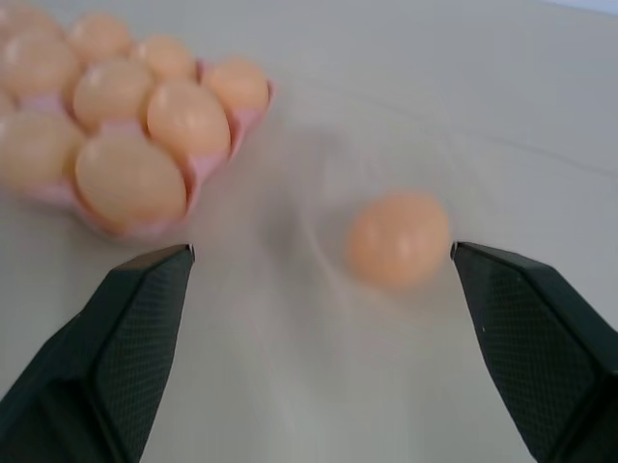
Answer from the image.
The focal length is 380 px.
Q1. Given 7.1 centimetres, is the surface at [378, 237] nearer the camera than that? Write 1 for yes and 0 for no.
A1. 0

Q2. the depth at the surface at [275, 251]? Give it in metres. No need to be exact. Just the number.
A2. 0.17

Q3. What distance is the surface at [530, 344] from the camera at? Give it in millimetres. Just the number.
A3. 70

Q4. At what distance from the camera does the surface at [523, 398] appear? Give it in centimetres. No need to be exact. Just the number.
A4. 7

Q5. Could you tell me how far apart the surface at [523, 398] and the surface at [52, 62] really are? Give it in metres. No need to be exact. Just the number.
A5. 0.22

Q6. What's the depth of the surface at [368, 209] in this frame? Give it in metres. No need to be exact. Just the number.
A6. 0.14

